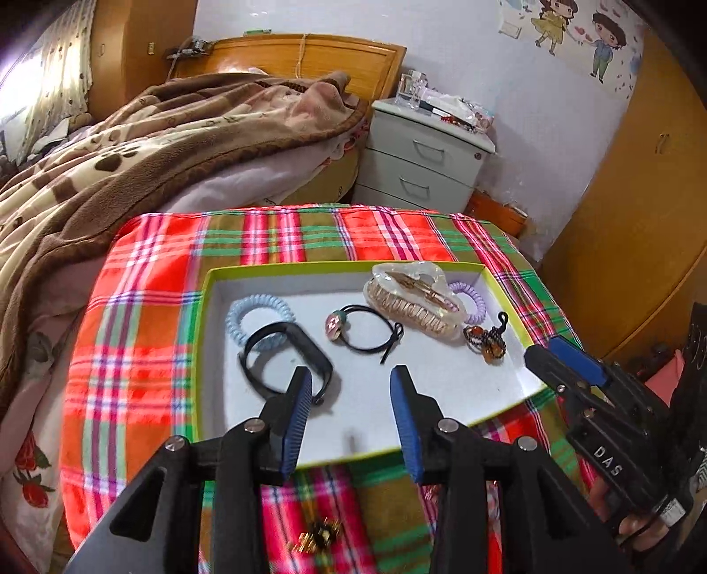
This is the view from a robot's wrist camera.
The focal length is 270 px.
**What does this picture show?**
Your gripper is in front of a shallow white tray holding hair ties, a black wristband and other small accessories, set on a plaid cloth in a bedroom.

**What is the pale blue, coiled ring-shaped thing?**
It is a spiral hair tie.

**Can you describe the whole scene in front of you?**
You are in a bedroom, facing a surface covered with a red and green plaid cloth, where a white tray with a lime-green rim holds several hair ties and a black wristband. Behind it are a bed with a brown and cream blanket and a pale grey chest of drawers with clutter on top. Wooden cupboards stand at the sides, and cartoon children decorate the wall.

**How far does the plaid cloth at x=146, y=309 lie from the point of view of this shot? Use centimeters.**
19.1

